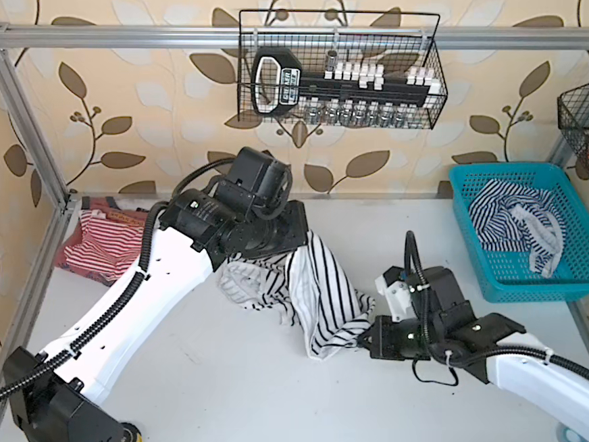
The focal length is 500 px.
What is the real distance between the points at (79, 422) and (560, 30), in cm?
103.4
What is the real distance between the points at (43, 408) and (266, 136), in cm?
79.9
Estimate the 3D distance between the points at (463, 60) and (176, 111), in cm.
59.8
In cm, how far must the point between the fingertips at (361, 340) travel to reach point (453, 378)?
18.5
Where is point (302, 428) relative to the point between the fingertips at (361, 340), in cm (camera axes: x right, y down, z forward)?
-9.9, 16.5, 3.6
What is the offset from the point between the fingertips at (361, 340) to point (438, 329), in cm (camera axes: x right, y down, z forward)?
6.6, -5.3, -20.0
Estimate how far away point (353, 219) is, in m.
1.203
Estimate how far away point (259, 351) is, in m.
0.971
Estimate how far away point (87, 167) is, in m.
1.211
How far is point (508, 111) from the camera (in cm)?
107.7
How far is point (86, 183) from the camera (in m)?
1.222
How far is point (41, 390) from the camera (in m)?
0.497
